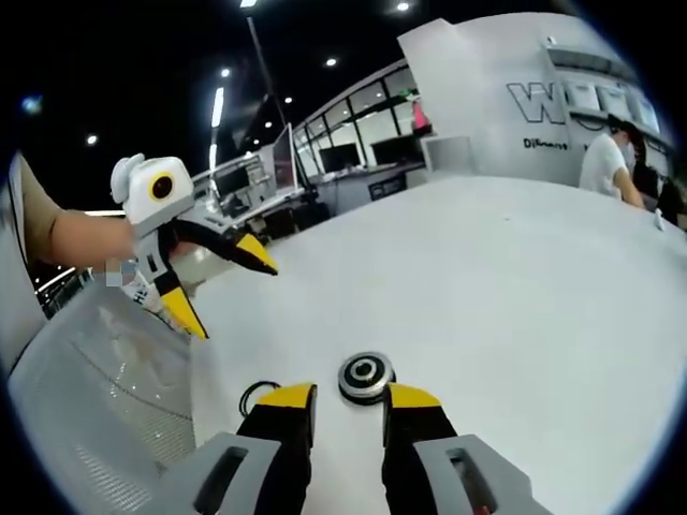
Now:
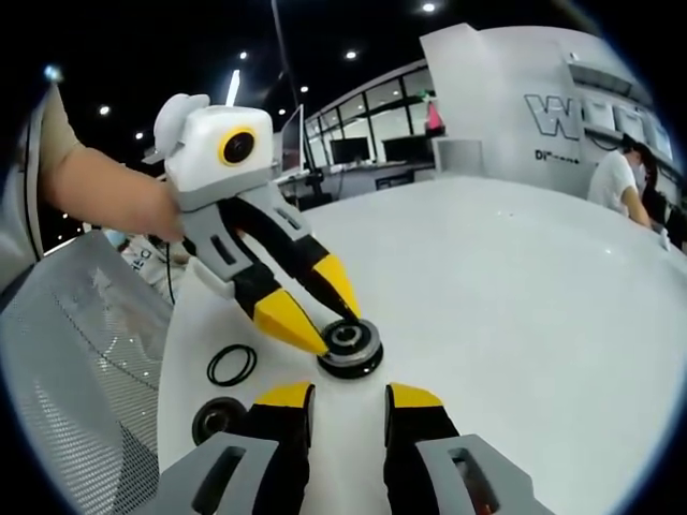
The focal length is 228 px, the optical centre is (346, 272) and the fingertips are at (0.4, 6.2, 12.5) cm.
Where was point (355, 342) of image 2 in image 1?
[372, 376]
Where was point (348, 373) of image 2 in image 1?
[365, 401]
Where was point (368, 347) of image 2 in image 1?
[383, 378]
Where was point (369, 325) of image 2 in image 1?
[382, 358]
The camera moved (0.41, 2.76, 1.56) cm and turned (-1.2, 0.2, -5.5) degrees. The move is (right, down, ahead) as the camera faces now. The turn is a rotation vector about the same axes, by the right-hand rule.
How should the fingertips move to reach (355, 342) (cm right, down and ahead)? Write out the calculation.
In image 1: (372, 376)
Lens distortion: too large to triangulate
Depth ≈ 13.5 cm
Right of the camera ≈ 0.6 cm
Down from the camera ≈ 4.3 cm
Offset = (right, down, depth) - fingertips = (0.6, 4.3, 13.5) - (0.4, 6.2, 12.5) = (0.2, -1.9, 1.0) cm
Would the fingertips close on that exact spot? no
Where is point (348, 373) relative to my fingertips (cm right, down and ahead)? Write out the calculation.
In image 1: (365, 401)
Lens distortion: too large to triangulate
Depth ≈ 13.1 cm
Right of the camera ≈ 0.1 cm
Down from the camera ≈ 6.3 cm
Offset = (right, down, depth) - fingertips = (0.1, 6.3, 13.1) - (0.4, 6.2, 12.5) = (-0.3, 0.1, 0.6) cm
Would the fingertips close on that exact spot? maybe
